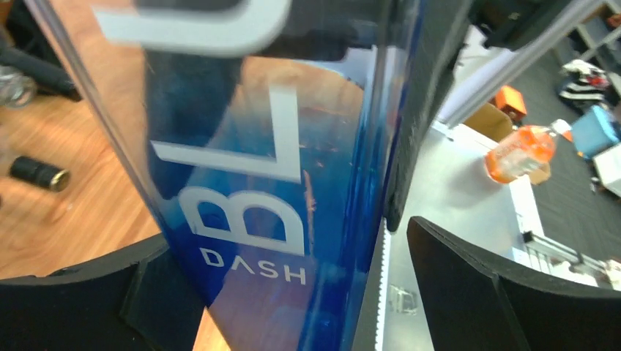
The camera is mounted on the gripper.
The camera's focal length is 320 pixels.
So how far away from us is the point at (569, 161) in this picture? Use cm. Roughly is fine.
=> The point at (569, 161) sits about 303cm away.
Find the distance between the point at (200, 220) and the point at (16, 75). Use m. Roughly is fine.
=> approx 0.28m
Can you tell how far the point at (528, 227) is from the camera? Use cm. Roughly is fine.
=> About 82cm.
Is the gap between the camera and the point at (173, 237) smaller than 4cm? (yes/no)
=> no
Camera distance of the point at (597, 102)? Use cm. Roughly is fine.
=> 352cm.
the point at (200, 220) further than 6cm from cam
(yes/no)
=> yes
